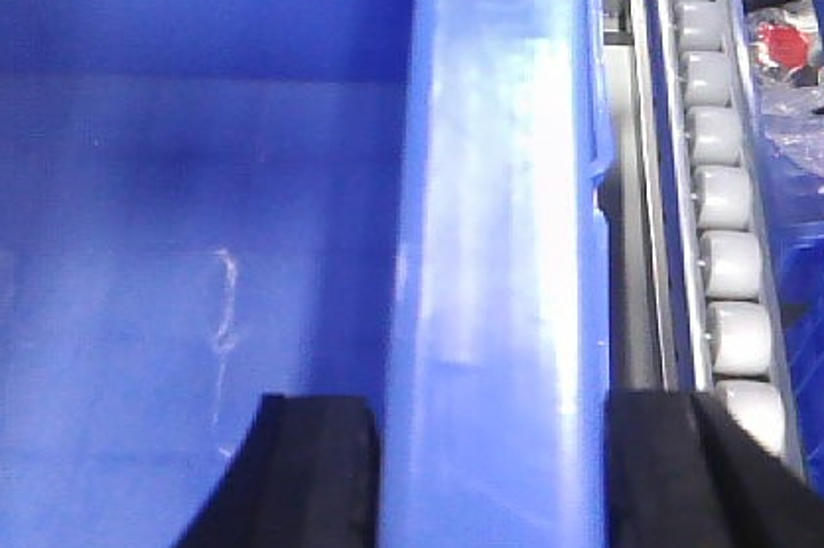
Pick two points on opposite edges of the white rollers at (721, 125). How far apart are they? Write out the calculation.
Actual size: about 2.8 cm
Edge pixels: (684, 131), (743, 123)
Size in pixels = sqrt((743 - 684)^2 + (131 - 123)^2) = 60 px
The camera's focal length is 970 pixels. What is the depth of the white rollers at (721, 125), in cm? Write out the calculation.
Depth = focal length * actual size / size in pixels = 970 * 2.8 / 60 = 45.3 cm
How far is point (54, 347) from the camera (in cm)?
27.9
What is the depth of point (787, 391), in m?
0.405
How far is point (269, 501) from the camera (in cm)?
9.3
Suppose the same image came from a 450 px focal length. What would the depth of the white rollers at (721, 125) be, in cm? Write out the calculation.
Depth = focal length * actual size / size in pixels = 450 * 2.8 / 60 = 21.0 cm
